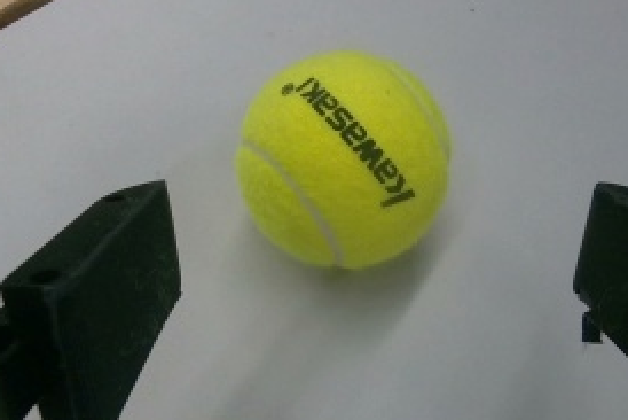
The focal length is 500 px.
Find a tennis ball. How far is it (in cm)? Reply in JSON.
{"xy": [342, 157], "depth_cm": 12.7}
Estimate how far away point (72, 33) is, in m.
0.218
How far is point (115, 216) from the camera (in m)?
0.083
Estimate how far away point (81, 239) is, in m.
0.077
